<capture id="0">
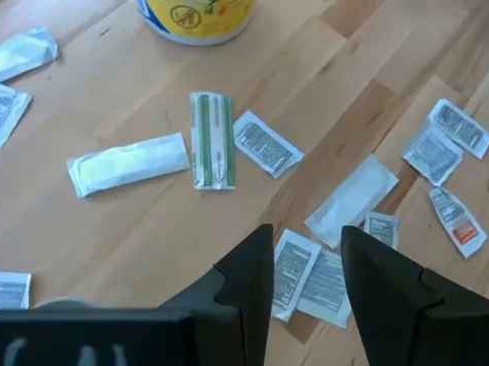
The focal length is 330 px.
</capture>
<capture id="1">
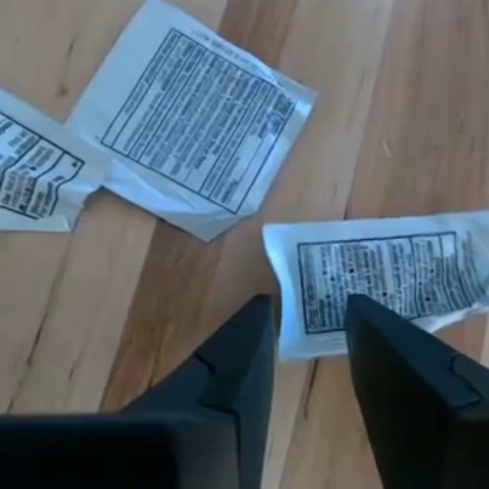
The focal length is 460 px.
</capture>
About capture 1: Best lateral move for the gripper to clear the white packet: left.
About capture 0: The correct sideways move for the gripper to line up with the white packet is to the left.
